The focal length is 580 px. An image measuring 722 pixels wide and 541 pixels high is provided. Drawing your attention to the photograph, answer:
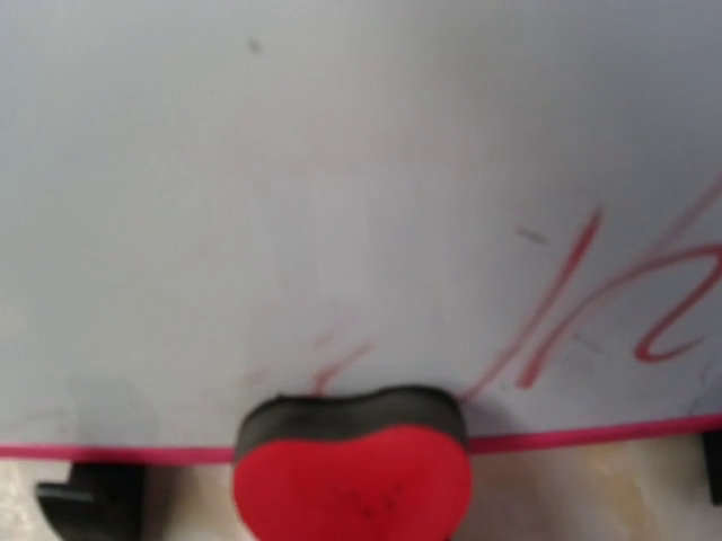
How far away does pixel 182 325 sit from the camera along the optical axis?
0.082 m

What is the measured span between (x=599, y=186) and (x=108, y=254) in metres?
0.064

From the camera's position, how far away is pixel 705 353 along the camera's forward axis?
9.4cm

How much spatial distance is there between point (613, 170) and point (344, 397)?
0.171 ft

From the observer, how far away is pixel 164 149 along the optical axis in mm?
64

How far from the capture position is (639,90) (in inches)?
2.38

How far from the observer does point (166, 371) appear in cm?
8.8

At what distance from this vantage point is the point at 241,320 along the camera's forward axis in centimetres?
8.1

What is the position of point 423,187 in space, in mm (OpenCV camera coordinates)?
(8, -10, 69)

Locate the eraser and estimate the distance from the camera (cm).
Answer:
(352,479), 7.6 cm

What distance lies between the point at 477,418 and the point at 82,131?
0.251ft

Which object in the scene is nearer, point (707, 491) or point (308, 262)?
point (308, 262)

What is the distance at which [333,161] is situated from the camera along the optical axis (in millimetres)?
66

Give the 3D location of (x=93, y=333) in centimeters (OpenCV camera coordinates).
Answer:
(-4.0, 0.9, 8.3)

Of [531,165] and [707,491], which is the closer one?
[531,165]

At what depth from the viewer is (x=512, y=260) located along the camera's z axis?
0.076m

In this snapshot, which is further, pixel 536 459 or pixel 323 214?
pixel 536 459

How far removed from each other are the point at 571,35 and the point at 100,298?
70mm
